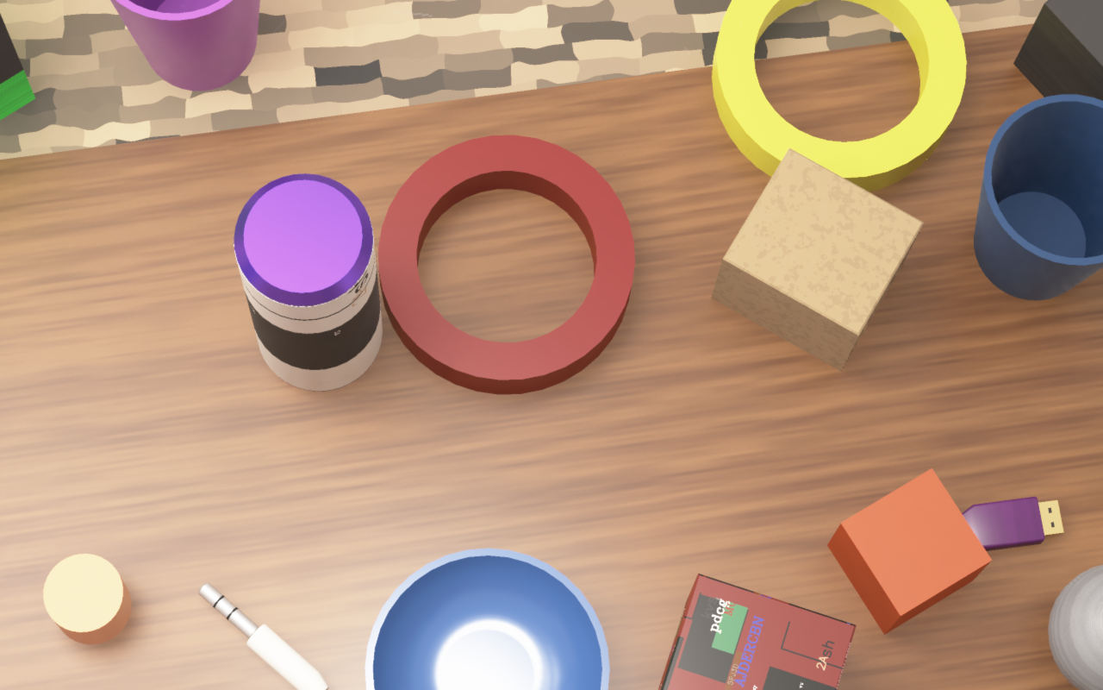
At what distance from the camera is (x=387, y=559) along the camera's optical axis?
115.6 centimetres

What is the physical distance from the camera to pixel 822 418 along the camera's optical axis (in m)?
1.178

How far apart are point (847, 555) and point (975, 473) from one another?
0.245ft

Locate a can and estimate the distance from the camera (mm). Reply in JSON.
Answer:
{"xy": [310, 280], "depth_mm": 1048}

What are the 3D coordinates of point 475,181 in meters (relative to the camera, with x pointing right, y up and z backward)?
(-0.033, 0.070, -1.184)

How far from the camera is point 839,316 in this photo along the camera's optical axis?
1131 mm

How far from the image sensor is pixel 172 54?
1.156 metres

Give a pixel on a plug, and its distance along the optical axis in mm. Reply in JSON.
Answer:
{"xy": [1014, 522], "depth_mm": 1159}

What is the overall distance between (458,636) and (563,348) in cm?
12.7

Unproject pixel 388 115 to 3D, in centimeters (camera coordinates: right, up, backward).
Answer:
(-7.1, 10.0, -120.9)

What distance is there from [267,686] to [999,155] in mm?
372

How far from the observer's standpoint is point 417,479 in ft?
3.824

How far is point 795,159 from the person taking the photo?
1149mm

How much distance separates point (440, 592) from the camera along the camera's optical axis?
3.743 feet

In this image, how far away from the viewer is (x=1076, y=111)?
113.7 centimetres

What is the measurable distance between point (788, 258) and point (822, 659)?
16.7 cm

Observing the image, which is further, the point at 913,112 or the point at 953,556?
the point at 913,112
